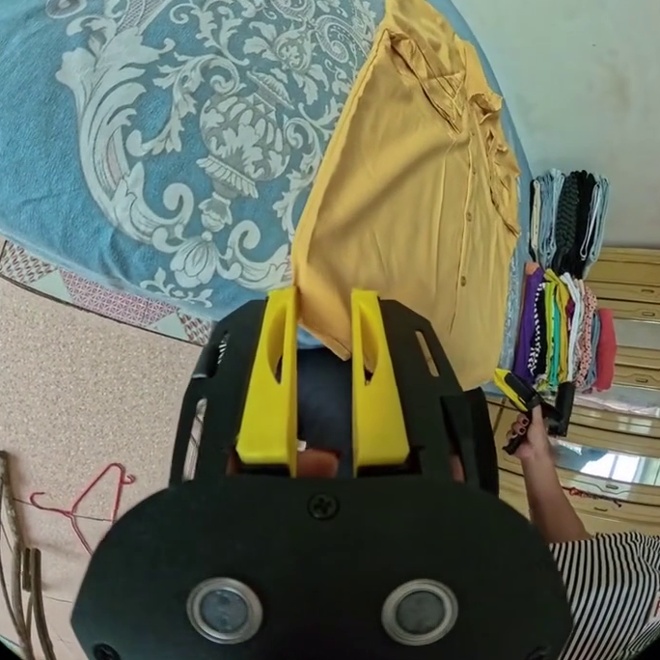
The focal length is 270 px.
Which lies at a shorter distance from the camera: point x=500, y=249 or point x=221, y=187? Point x=221, y=187
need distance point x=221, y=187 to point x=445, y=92 Approximately 452 mm
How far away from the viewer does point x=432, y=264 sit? Approximately 327 mm
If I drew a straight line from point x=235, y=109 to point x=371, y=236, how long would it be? Approximately 159 mm
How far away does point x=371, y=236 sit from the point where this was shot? Approximately 242 mm
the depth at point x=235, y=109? Approximately 141 mm
